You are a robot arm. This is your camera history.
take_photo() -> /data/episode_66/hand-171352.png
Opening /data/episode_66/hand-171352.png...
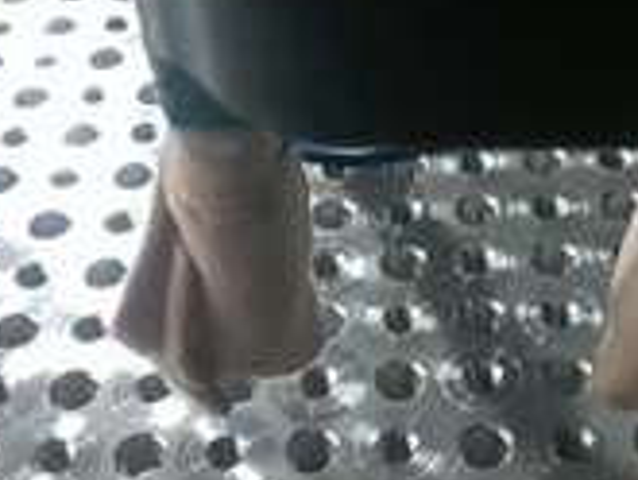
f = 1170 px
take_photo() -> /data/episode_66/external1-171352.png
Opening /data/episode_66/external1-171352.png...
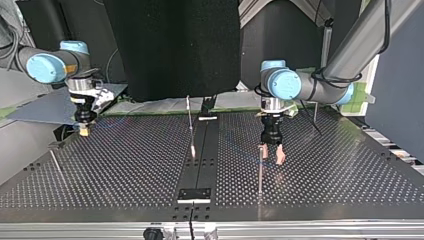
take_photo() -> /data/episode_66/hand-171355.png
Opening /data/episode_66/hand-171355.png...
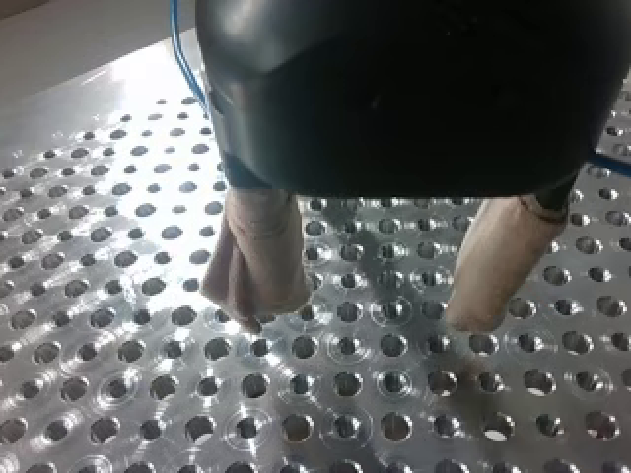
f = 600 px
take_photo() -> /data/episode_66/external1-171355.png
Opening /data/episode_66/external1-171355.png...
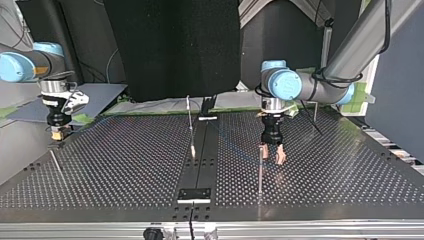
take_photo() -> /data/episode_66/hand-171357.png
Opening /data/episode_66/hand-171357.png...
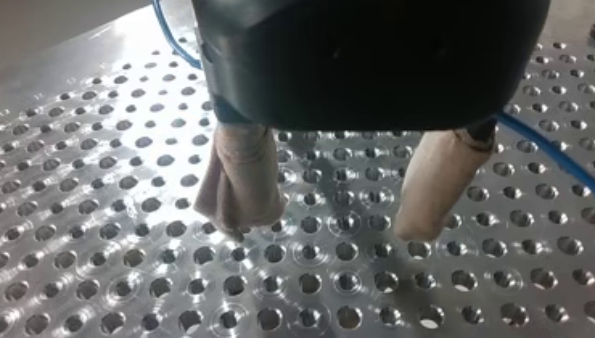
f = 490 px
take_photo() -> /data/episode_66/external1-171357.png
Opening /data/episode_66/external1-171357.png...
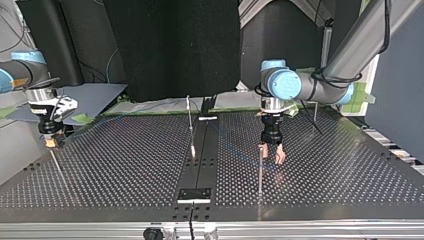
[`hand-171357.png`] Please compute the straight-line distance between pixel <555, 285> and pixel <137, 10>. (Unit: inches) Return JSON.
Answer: {"value_in": 12.7}
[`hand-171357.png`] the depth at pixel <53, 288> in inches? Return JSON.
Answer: {"value_in": 7.6}
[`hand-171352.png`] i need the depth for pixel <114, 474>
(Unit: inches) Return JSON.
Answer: {"value_in": 7.6}
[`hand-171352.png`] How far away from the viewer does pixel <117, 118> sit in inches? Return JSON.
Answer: {"value_in": 10.4}
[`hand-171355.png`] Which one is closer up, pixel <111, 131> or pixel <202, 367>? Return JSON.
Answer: {"value": "pixel <202, 367>"}
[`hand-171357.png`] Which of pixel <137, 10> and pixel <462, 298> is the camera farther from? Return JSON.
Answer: {"value": "pixel <137, 10>"}
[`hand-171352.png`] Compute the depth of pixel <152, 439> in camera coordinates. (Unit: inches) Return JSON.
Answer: {"value_in": 7.8}
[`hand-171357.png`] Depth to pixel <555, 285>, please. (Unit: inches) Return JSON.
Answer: {"value_in": 6.8}
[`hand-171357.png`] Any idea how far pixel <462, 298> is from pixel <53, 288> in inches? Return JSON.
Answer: {"value_in": 6.1}
